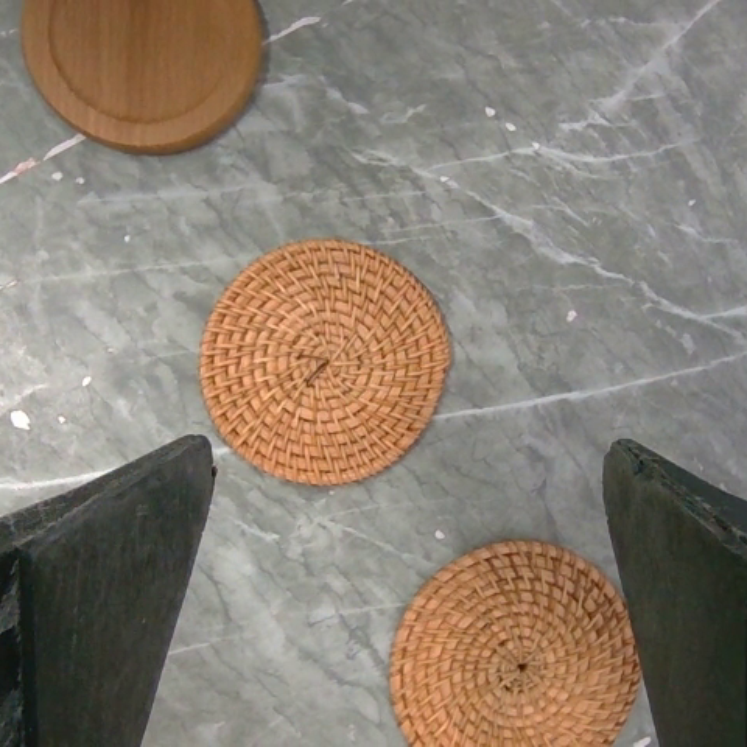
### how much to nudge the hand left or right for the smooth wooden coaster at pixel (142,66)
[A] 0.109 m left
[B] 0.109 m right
[A]

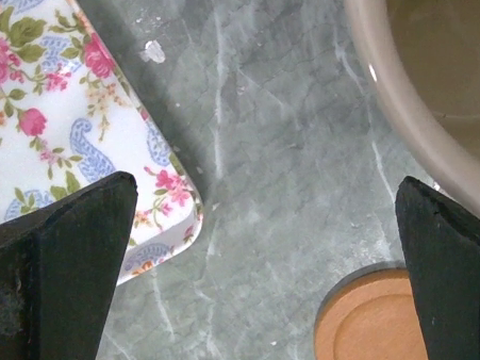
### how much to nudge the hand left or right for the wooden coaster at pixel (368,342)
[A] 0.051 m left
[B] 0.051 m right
[B]

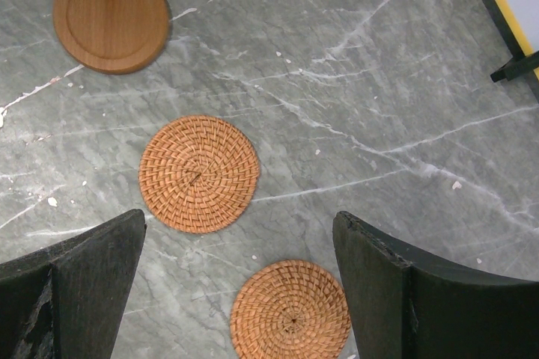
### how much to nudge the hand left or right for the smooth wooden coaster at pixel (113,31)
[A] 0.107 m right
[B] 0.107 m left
[B]

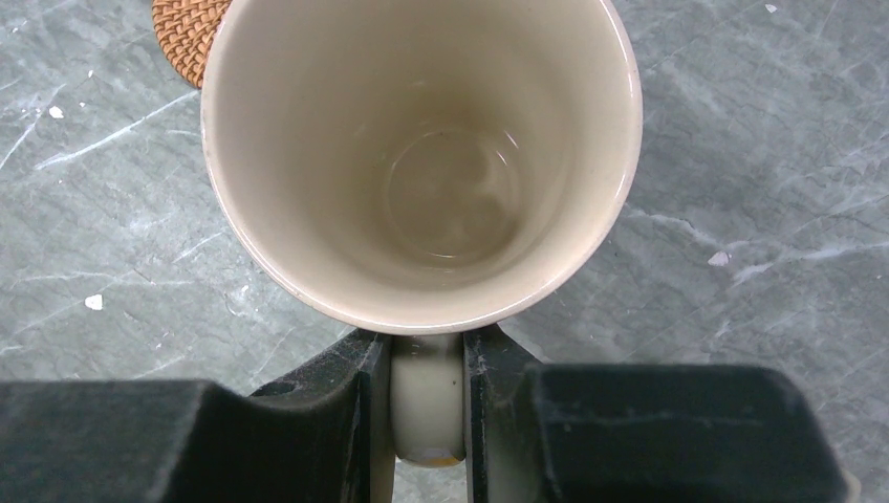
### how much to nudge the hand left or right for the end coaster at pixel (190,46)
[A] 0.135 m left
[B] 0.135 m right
[A]

